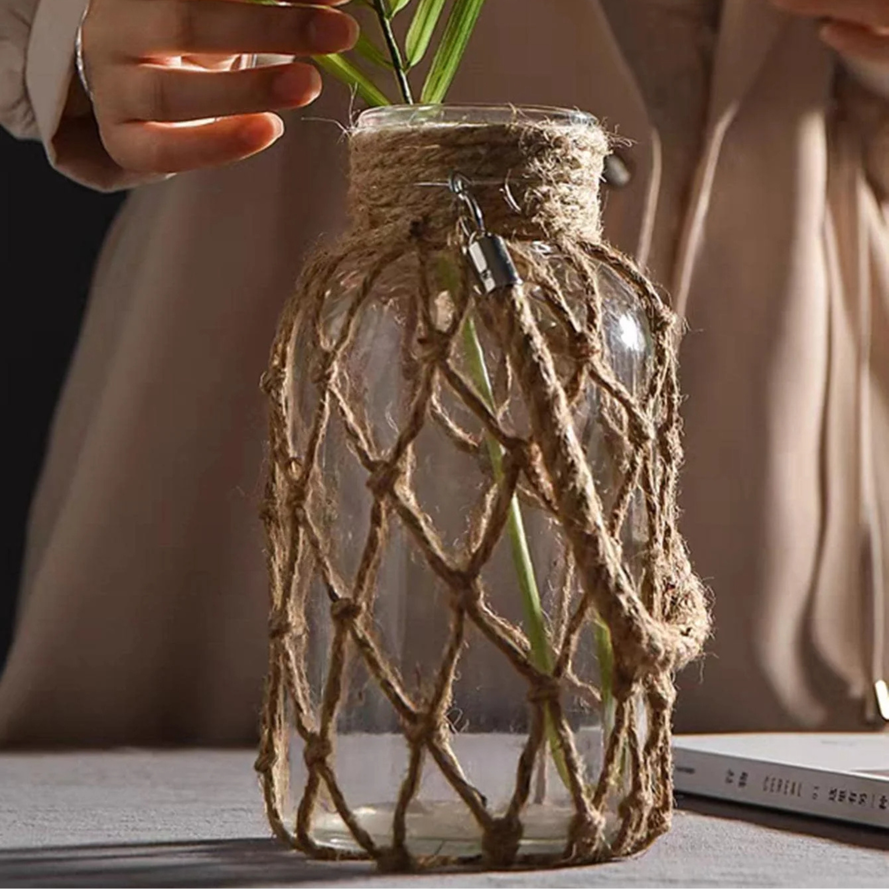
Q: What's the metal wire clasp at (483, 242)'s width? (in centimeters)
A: 1.1 centimeters.
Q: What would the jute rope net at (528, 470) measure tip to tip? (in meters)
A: 0.225 meters.
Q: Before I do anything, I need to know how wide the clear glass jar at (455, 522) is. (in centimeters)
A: 9.9 centimeters.
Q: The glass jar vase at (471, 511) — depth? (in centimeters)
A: 83.2 centimeters.
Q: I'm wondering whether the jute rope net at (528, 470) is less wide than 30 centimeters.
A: Yes.
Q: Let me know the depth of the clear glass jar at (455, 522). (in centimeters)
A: 83.3 centimeters.
